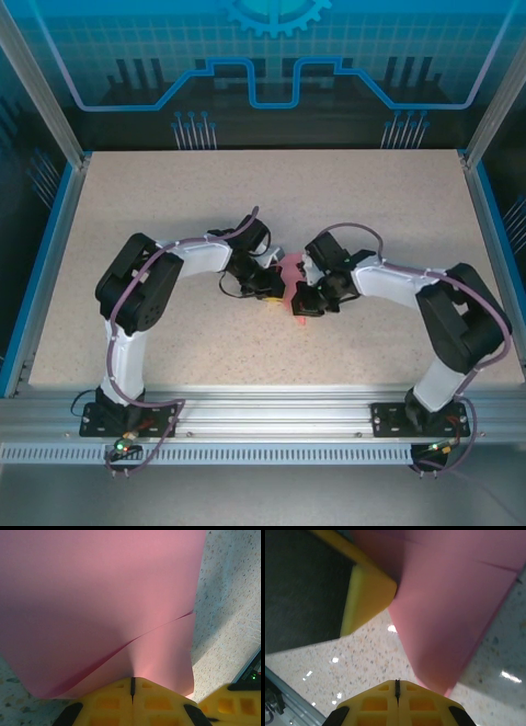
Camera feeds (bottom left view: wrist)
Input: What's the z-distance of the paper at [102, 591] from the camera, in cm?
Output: 6.2 centimeters, roughly.
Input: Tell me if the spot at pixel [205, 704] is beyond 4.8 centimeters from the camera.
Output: yep
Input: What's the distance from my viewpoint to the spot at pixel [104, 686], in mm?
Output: I'd estimate 78 millimeters.
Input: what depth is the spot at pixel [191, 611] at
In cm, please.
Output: Close to 11.0 centimeters.
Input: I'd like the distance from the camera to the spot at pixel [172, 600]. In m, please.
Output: It's 0.092 meters away.
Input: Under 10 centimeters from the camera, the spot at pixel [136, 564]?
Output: yep
